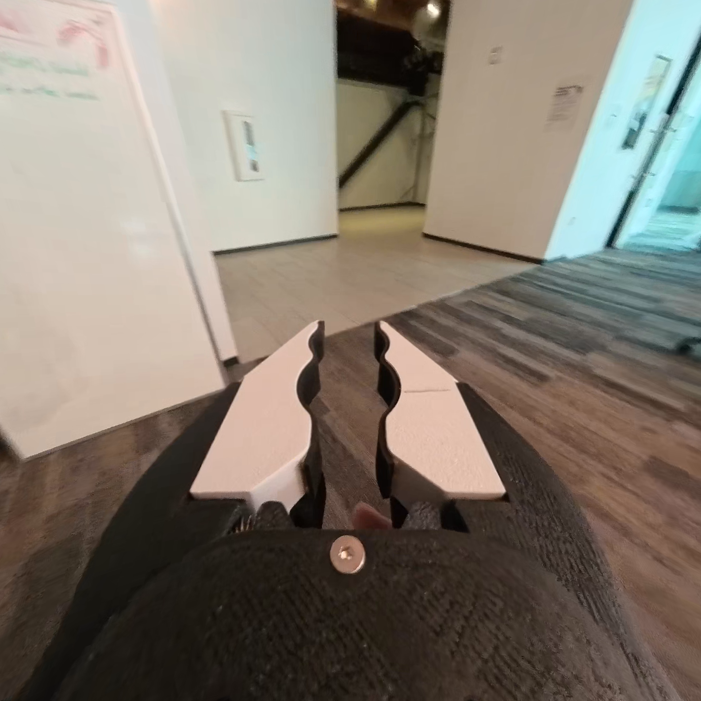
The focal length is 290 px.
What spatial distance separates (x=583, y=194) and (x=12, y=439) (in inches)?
199.28

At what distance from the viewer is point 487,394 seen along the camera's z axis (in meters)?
1.596

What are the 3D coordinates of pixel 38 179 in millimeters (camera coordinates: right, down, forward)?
(-1075, -587, 1012)

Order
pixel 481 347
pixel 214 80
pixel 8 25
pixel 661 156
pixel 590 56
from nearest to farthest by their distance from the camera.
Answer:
pixel 8 25 < pixel 481 347 < pixel 590 56 < pixel 214 80 < pixel 661 156

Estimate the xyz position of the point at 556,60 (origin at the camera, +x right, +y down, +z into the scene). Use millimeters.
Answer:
(2032, -2865, 2905)

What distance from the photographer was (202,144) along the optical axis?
11.192ft

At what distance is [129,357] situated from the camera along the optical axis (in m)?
1.338

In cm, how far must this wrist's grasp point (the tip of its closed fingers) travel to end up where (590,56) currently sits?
432.7

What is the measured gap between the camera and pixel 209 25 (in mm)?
3023

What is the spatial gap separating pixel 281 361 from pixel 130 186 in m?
1.477

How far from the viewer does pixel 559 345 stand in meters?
2.009

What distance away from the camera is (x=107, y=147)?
3.535 ft

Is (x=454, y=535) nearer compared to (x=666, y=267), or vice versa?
(x=454, y=535)

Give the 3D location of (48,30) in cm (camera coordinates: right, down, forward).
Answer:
(-94.4, -100.1, 92.0)

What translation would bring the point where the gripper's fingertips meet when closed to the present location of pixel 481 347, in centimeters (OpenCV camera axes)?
(89.4, -0.5, 184.8)

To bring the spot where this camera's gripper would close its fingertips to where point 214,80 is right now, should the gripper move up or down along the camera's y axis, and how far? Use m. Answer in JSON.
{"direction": "up", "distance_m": 2.947}

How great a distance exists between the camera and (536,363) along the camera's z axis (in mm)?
1838

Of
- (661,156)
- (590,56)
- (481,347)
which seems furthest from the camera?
(661,156)

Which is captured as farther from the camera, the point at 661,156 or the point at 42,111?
the point at 661,156

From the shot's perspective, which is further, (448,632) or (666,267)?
(666,267)

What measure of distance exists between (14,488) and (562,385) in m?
2.594

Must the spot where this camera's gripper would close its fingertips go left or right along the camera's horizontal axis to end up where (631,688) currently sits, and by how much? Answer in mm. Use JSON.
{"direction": "right", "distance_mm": 38}

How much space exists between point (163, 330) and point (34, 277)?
44.9 centimetres

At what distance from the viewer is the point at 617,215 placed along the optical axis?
4.067m

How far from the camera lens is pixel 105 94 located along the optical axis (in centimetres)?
103.1

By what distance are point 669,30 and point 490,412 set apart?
5.137 meters

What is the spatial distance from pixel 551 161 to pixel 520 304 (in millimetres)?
1876
